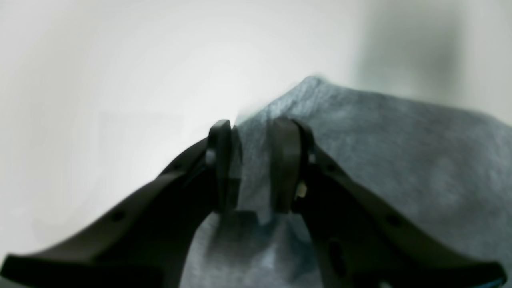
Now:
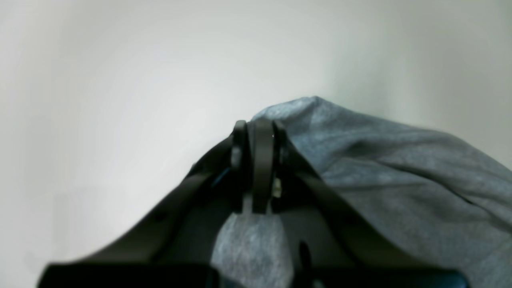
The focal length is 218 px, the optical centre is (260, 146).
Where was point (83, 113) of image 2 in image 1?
[80, 75]
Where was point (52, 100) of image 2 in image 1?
[42, 54]
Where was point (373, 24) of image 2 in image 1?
out of view
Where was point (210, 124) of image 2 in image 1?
[252, 104]
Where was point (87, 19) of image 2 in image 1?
out of view
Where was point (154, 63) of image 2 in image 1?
[173, 0]
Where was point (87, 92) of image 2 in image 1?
[83, 44]
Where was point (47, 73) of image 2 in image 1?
[33, 15]
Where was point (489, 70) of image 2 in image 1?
out of view
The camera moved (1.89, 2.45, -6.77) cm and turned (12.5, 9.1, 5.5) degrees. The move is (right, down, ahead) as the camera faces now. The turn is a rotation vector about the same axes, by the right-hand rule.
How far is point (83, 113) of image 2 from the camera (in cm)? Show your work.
Match in image 1: (80, 75)
Lens distortion: small
With the camera's turn undone = (80, 75) rotated by (-12.5, -9.1, -5.5) degrees = (17, 139)
Shift in x = 17 - 83 = -66 px
Pixels from centre = 17 - 260 = -243 px
Depth = (focal length * move right - pixels from centre * move ahead) / shift = (218 * 1.89 - (-243) * (-6.77)) / (-66) = (412.02 - 1645.11) / (-66) = -1233.09 / (-66) = 18.7 cm
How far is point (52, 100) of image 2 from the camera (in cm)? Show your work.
Match in image 1: (42, 54)
Lens distortion: small
With the camera's turn undone = (42, 54) rotated by (-12.5, -9.1, -5.5) degrees = (-30, 119)
Shift in x = -30 - 52 = -82 px
Pixels from centre = -30 - 260 = -290 px
Depth = (focal length * move right - pixels from centre * move ahead) / shift = (218 * 1.89 - (-290) * (-6.77)) / (-82) = (412.02 - 1963.3) / (-82) = -1551.28 / (-82) = 18.9 cm
